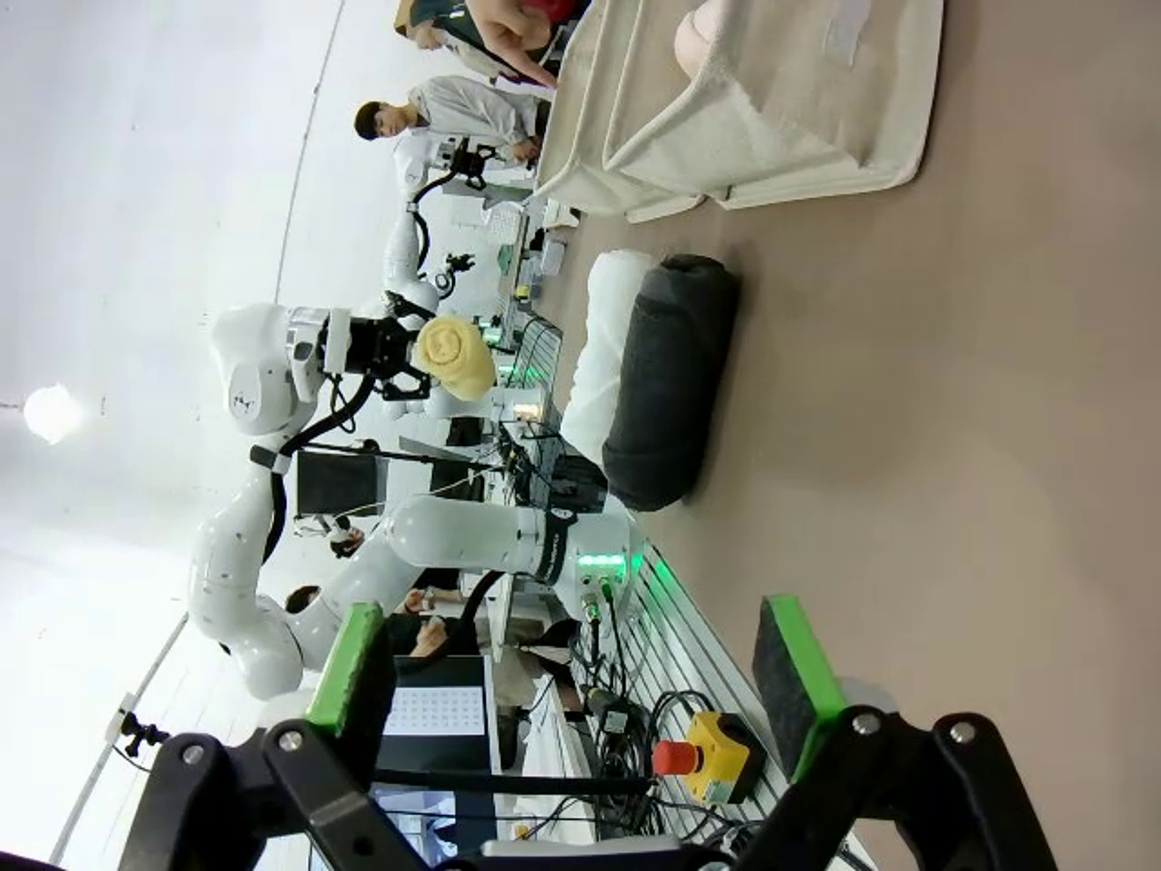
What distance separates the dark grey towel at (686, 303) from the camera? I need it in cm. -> 48.6 cm.
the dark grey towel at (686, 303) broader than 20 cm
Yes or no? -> No.
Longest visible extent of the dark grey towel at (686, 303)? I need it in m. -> 0.212 m.
